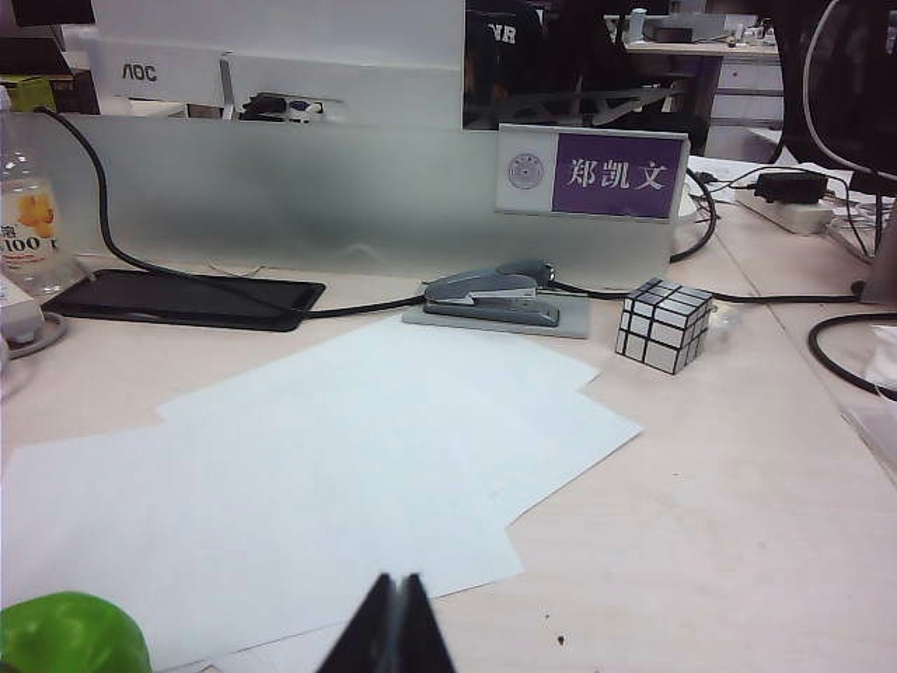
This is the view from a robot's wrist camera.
10 cm wide hole, the silver-white cube pass or not
Write 1 for yes and 0 for no.
Answer:
1
Judging by the image, how wide do you think the grey stapler is?
Answer:
5.1 cm
Which one is less deep in the scene, the frosted divider at (x=323, y=196) or the silver-white cube?
Answer:
The silver-white cube
Need to know how long the grey stapler is before moving on.
Answer:
10.9 cm
Tell me the distance from the viewpoint to the grey stapler.
Answer:
62.1 cm
